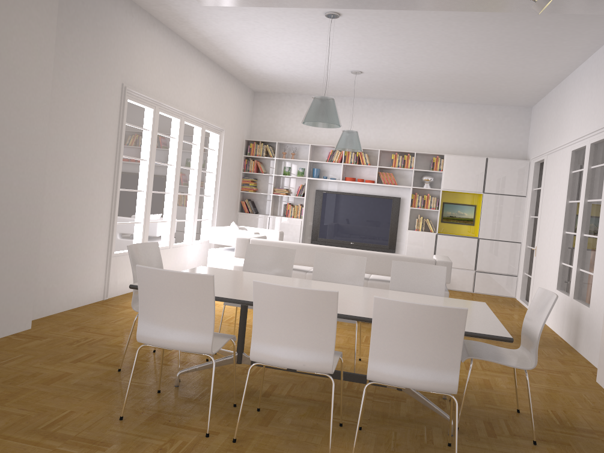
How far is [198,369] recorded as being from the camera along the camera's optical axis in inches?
151

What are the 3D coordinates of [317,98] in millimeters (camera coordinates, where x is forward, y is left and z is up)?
(5888, -174, 1419)

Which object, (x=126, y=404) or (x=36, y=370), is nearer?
(x=126, y=404)

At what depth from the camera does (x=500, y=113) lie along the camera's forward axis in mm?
9911

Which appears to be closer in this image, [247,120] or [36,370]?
[36,370]

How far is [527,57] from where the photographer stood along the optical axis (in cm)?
682

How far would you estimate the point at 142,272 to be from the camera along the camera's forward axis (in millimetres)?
3051

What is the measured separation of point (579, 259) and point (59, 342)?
222 inches

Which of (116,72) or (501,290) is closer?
(116,72)

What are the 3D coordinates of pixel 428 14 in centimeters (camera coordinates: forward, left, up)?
(567, -136, 228)

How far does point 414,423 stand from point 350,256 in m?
1.71

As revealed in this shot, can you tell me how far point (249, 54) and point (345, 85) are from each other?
2.14 m

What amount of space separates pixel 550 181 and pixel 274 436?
643 centimetres

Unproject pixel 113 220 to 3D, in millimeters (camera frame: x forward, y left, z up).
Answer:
(6218, 2195, 74)

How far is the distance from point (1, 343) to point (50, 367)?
0.75 metres

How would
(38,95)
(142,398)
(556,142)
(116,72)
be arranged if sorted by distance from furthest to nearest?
1. (556,142)
2. (116,72)
3. (38,95)
4. (142,398)

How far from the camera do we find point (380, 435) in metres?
3.28

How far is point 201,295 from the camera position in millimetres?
3009

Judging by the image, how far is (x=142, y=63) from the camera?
649 centimetres

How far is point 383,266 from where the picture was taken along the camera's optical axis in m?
6.27

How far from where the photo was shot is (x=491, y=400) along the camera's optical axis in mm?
4112

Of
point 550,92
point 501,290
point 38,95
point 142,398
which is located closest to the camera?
point 142,398

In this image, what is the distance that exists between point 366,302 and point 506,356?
1.00 metres
